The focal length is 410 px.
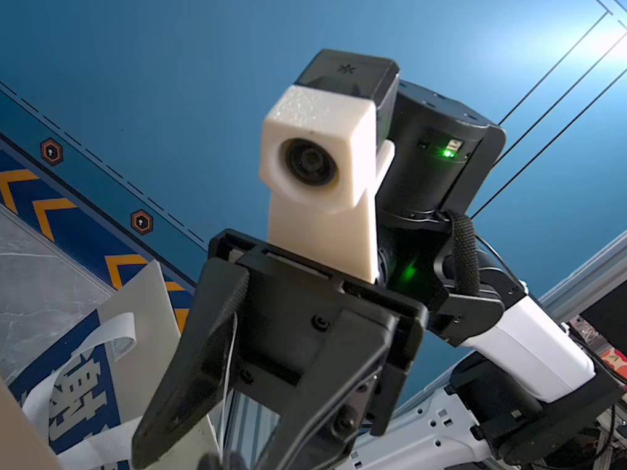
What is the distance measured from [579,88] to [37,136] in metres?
0.828

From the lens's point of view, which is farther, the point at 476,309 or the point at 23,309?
the point at 23,309

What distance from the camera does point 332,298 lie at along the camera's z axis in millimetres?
179

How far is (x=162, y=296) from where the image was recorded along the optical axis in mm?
342

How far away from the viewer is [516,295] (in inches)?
12.89

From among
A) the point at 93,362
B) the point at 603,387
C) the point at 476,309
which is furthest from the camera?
the point at 603,387

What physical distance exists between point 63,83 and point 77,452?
1.849ft

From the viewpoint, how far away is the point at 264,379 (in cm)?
20.1

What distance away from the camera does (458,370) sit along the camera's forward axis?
0.513 meters

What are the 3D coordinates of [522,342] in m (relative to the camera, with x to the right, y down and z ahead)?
(0.162, 0.082, 0.379)

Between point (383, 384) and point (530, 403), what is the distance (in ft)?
1.044

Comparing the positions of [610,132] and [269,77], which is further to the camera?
[610,132]

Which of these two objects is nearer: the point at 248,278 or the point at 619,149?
the point at 248,278

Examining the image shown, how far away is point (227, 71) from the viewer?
62.1 centimetres

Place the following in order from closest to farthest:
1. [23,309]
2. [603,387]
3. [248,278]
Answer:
[248,278] < [603,387] < [23,309]

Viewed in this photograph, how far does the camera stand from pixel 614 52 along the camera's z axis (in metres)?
0.636

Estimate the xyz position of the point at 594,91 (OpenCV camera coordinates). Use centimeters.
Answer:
(36.2, -17.9, 65.3)

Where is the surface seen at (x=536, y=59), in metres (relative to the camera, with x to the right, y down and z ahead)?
(0.285, -0.219, 0.634)

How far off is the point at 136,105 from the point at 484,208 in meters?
0.569

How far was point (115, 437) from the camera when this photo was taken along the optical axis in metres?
0.280

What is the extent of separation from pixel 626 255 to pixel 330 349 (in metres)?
0.712

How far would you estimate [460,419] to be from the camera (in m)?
0.479

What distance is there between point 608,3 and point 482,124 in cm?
51.2
